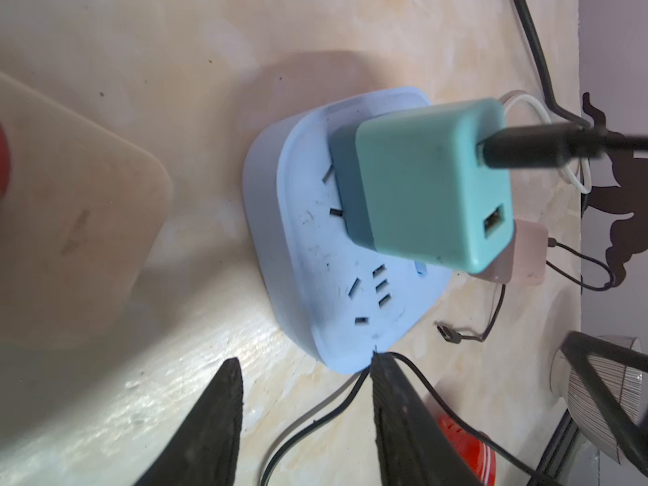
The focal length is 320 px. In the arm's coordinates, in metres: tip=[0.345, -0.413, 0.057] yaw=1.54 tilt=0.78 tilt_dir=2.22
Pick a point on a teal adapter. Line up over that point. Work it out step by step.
Teal adapter: at (430, 188)
Where the gripper would land: (243, 334)
Gap right in the picture ~ 0.018 m
Gap up in the picture ~ 0.054 m
Picture right, in the arm's axes = (cos(yaw), sin(yaw)) = (cos(1.54), sin(1.54)) = (0.031, 1.000)
Picture up, in the arm's axes = (-sin(yaw), cos(yaw)) = (-1.000, 0.031)
Move = gap right * picture right + gap up * picture up = 0.018 * (0.031, 1.000) + 0.054 * (-1.000, 0.031) = (-0.053, 0.020) m
Target = tip + move = (0.345, -0.413) + (-0.053, 0.020) = (0.292, -0.393) m
Distance to move = sqrt((-0.053)**2 + 0.020**2) = 0.057 m
Lined up before the move (within 0.02 m)? 0.057 >= 0.02, so no
